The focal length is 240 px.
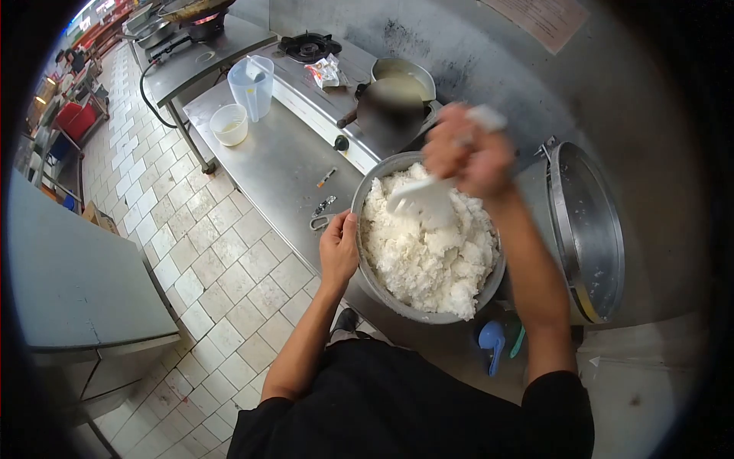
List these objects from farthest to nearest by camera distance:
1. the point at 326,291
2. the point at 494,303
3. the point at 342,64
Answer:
the point at 342,64, the point at 494,303, the point at 326,291

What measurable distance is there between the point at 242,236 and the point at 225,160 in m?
0.815

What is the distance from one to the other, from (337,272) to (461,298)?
216 millimetres

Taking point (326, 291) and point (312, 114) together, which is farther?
point (312, 114)

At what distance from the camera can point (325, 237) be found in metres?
0.378

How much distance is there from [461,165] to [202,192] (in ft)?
5.497

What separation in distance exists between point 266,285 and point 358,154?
102.0 cm

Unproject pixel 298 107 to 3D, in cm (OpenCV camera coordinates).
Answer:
(-21.8, -37.6, 63.3)

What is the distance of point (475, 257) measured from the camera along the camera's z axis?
0.383 meters

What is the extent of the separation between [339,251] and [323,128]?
435 millimetres

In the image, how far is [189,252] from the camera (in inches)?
46.84

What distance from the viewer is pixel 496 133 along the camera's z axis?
0.169 meters

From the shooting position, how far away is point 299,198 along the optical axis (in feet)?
2.062

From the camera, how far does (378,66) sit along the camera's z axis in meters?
0.586

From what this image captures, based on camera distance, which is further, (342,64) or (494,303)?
(342,64)

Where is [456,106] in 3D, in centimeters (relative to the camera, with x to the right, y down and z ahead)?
(7.3, -10.4, 16.9)

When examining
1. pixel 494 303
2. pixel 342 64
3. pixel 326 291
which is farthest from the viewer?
pixel 342 64

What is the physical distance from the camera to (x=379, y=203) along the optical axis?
0.433m

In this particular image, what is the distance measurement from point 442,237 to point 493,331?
18.12 inches

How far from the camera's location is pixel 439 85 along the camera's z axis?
0.718 m

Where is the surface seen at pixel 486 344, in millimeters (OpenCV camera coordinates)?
(365, 358, 601)

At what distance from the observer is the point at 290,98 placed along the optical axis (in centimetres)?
62.2
